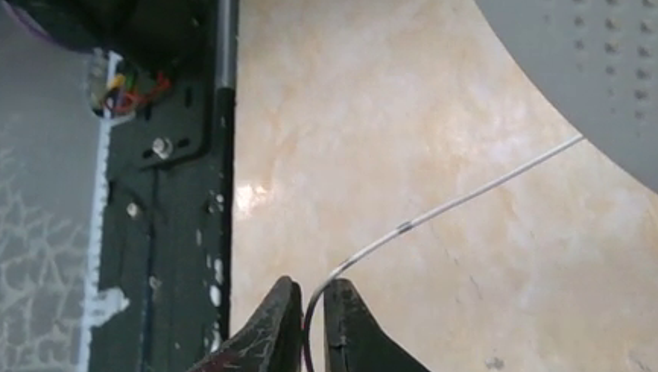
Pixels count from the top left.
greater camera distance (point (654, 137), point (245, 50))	point (245, 50)
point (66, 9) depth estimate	385 millimetres
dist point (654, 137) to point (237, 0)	425 millimetres
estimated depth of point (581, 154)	315 millimetres
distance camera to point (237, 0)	488 millimetres
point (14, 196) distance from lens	564 millimetres
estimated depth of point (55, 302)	493 millimetres
